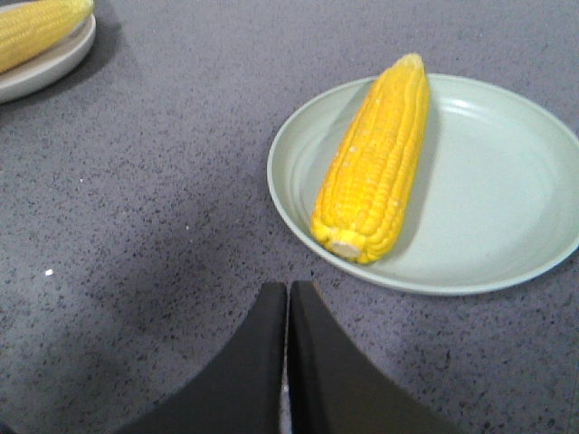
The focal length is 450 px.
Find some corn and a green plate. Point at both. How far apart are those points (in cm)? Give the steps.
Corn: pixel (365, 192), depth ~ 25.1 cm
Green plate: pixel (491, 221), depth ~ 27.8 cm
Offset in the image plane ~ 8.3 cm
Depth offset = 27.8 - 25.1 = 2.7 cm
Straight-line distance = sqrt(offset in the image plane**2 + depth offset**2) = sqrt(8.3**2 + 2.7**2) = 8.7 cm
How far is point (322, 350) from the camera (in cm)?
8.1
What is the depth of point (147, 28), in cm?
47.8
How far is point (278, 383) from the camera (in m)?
0.075
